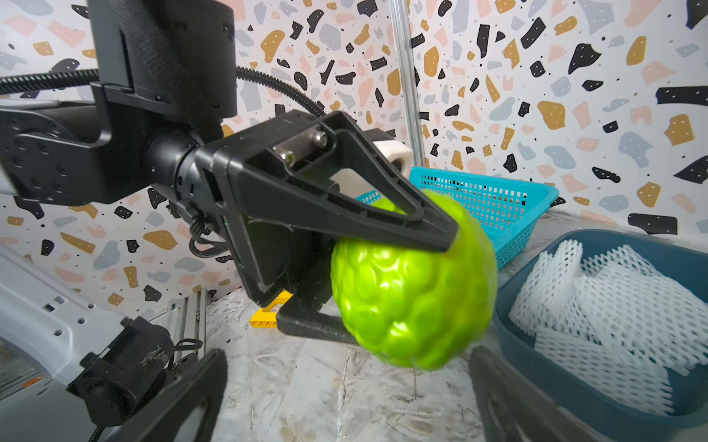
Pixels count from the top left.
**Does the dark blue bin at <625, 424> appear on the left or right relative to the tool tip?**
right

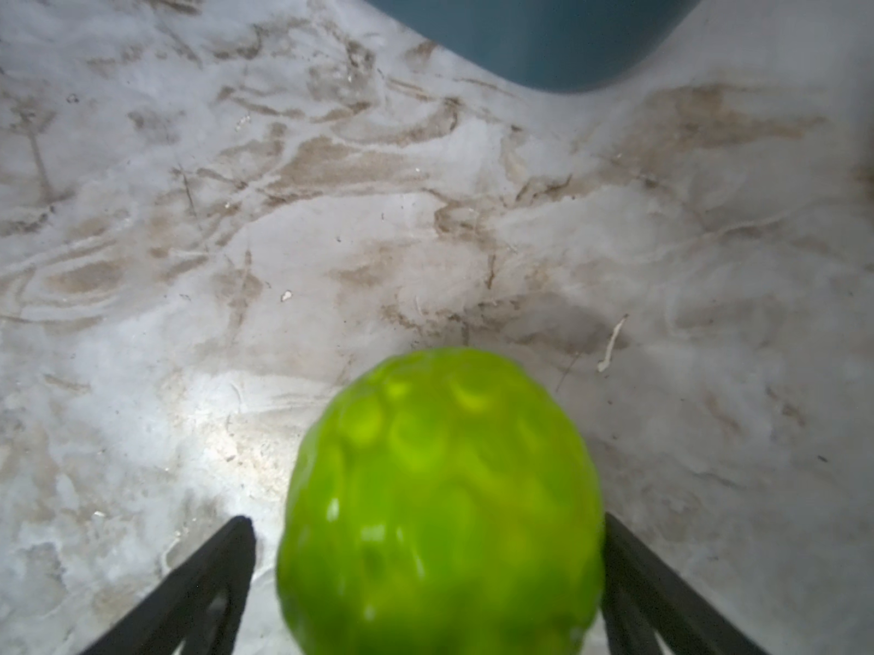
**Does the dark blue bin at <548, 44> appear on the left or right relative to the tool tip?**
right

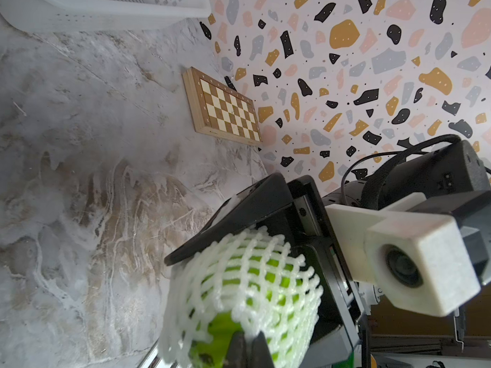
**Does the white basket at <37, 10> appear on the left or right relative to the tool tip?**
left

